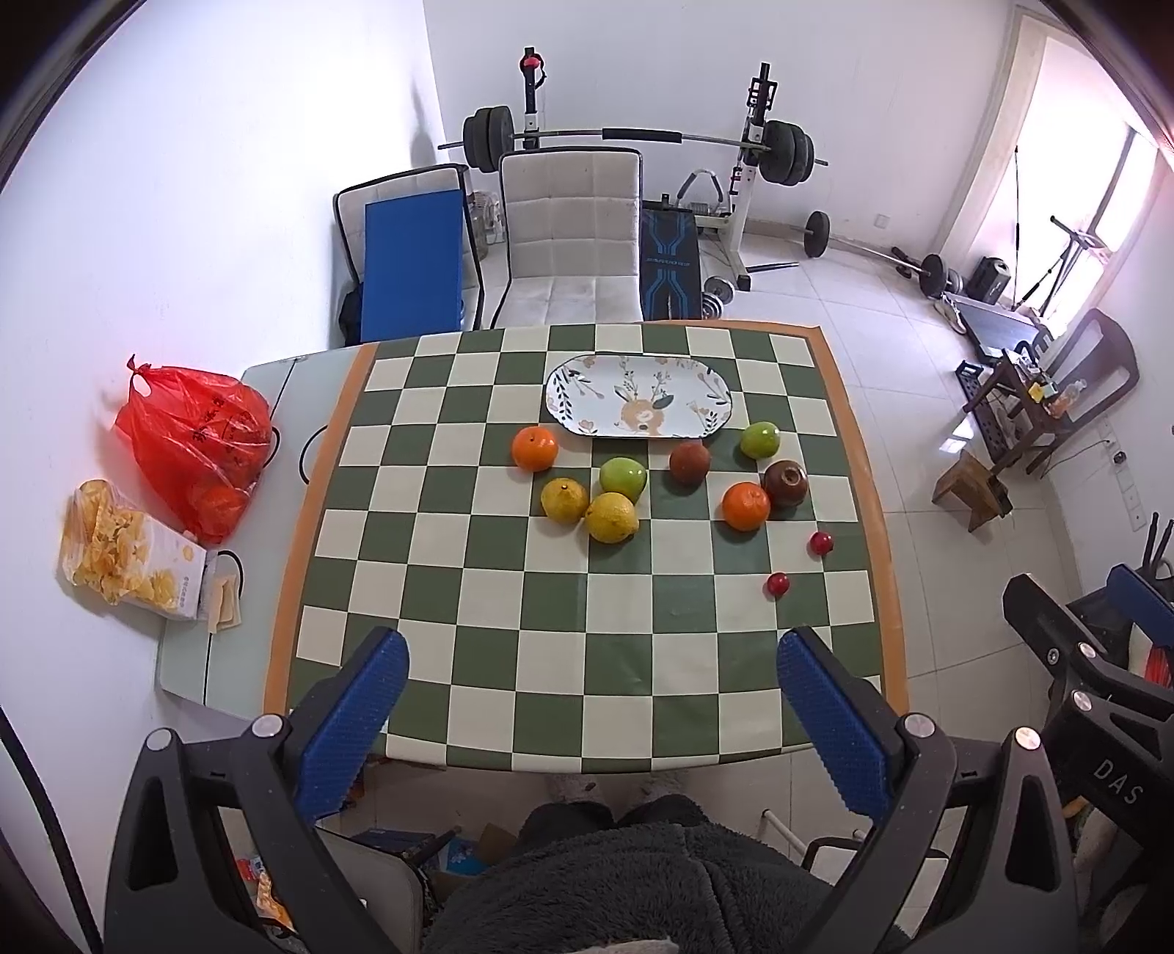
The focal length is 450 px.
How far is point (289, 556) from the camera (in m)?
0.553
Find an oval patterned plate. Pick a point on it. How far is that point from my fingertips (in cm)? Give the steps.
Where the fingertips would meet: at (588, 614), depth ≈ 13.1 cm
Oval patterned plate: at (601, 395), depth ≈ 65.9 cm
Ahead = object depth − fingertip depth = 65.9 − 13.1 = 52.8 cm
Right of the fingertips ≈ 1.8 cm
Down from the fingertips ≈ -18.6 cm
Distance = √(ahead² + right² + down²) = √(52.8² + 1.8² + (-18.6)²) = 56.0 cm
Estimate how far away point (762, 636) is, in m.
0.503
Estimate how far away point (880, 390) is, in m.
1.605
